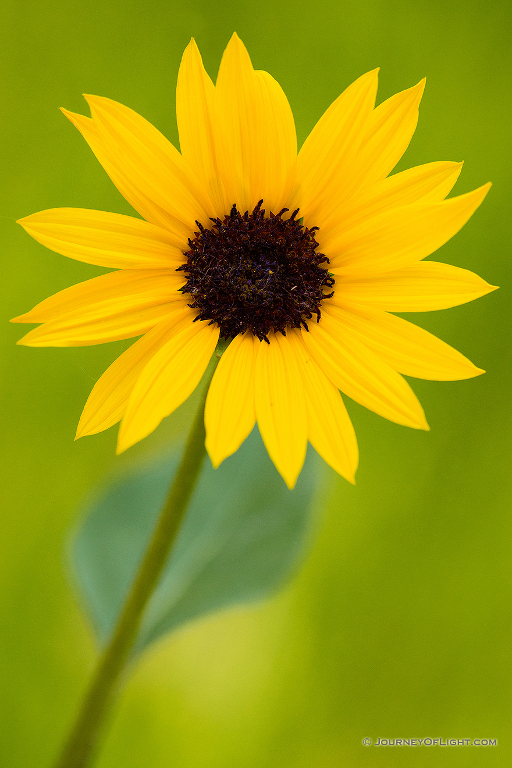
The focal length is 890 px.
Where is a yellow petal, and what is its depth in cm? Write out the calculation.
Location: (253, 134)
Endpoints: (235, 34), (267, 210)
Apparent size = sqrt((267 - 235)^2 + (210 - 34)^2) = 179 px
Real size ≈ 2.8 cm
Depth = focal length * real size / apparent size = 890 * 2.8 / 179 = 13.9 cm
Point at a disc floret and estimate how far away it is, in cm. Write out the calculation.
Location: (256, 273)
Endpoints: (179, 268), (332, 278)
Apparent size = sqrt((332 - 179)^2 + (278 - 268)^2) = 153 px
Real size ≈ 2.5 cm
Depth = focal length * real size / apparent size = 890 * 2.5 / 153 = 14.5 cm
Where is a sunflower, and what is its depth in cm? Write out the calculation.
Location: (260, 264)
Endpoints: (22, 226), (490, 287)
Apparent size = sqrt((490 - 22)^2 + (287 - 226)^2) = 472 px
Real size ≈ 7.3 cm
Depth = focal length * real size / apparent size = 890 * 7.3 / 472 = 13.8 cm
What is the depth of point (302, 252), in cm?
14.3
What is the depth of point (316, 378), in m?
0.137
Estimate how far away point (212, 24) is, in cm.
20.5
